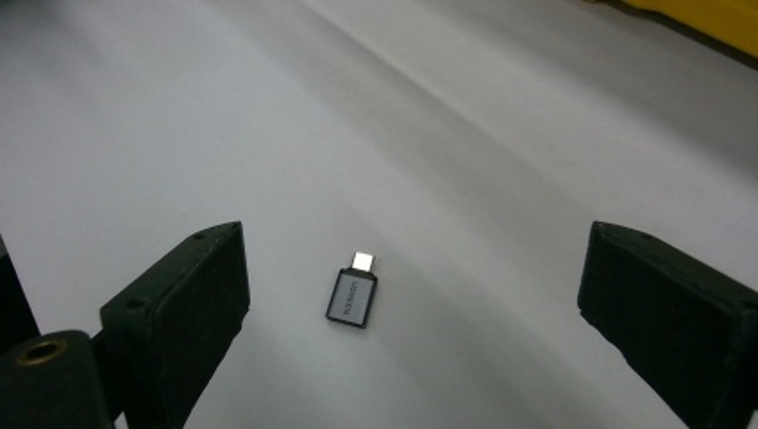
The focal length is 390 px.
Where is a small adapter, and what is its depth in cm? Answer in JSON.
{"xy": [349, 308], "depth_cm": 13.6}
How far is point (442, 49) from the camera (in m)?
0.198
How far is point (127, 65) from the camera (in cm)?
20.8
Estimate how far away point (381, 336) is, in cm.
13.5
